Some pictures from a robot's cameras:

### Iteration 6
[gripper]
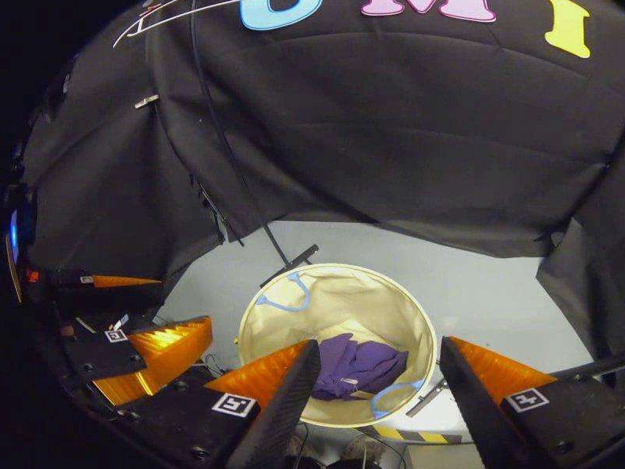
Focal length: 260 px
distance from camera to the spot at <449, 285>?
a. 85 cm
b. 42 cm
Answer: a
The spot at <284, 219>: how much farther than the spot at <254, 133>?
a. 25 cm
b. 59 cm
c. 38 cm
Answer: c

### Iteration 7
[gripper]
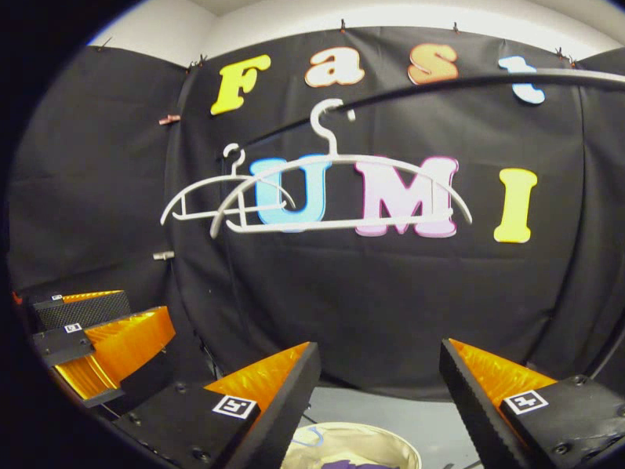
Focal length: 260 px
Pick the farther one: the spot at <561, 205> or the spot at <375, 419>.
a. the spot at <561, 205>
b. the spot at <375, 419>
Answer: b
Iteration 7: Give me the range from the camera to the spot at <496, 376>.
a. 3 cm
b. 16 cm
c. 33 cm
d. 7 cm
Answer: d
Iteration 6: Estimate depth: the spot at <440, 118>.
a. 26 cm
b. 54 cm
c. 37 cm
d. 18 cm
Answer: b
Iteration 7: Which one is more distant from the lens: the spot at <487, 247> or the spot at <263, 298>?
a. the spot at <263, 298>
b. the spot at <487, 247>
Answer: a
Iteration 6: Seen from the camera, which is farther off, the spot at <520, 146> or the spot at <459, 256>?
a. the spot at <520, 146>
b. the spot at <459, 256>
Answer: b
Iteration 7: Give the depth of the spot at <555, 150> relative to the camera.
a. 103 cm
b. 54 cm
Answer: b
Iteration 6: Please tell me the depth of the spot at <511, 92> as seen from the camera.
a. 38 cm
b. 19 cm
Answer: a
